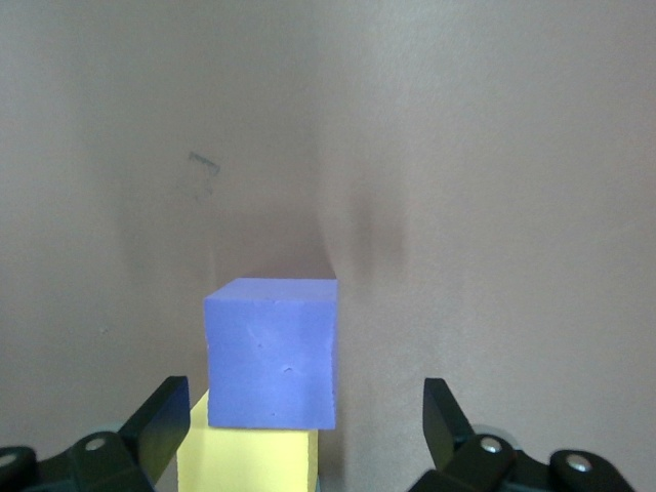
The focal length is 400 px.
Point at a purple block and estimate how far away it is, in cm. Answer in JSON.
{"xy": [270, 327], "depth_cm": 17.3}
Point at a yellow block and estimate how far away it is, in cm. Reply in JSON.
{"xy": [219, 460], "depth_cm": 16.9}
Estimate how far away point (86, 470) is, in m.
0.093
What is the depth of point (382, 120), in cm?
22.5
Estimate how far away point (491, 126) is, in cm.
22.3
